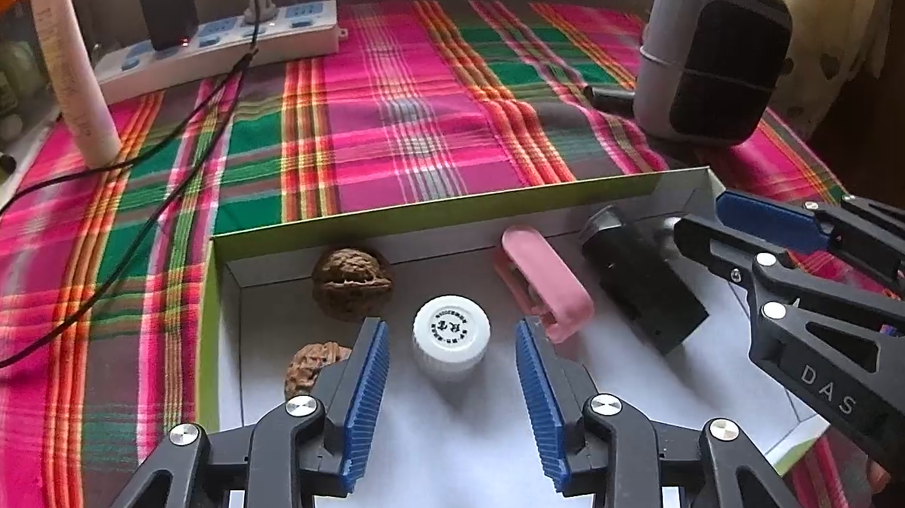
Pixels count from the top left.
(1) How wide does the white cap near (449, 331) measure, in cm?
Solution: 2.6cm or so.
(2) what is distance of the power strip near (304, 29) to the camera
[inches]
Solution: About 11.1in.
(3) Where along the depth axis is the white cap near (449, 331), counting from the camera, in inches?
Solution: 5.4in, roughly.
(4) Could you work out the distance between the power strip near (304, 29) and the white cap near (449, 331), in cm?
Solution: Close to 27.0cm.
